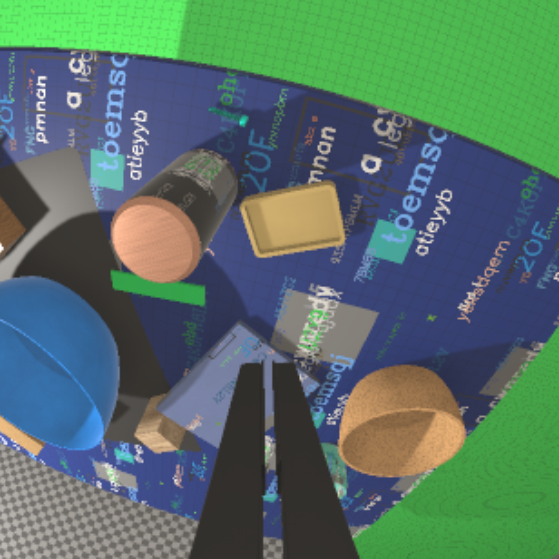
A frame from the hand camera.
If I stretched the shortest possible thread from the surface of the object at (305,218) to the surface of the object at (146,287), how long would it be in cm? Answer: 8
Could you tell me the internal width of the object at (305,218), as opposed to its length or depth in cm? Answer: 5
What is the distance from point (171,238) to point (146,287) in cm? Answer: 20
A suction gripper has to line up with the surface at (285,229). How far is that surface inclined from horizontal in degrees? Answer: 0
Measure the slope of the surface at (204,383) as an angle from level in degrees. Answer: 18
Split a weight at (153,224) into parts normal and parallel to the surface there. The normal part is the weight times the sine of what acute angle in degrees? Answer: 90
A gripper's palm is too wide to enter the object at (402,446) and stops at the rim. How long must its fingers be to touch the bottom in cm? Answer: 7
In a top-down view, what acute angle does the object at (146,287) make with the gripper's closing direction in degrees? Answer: 6
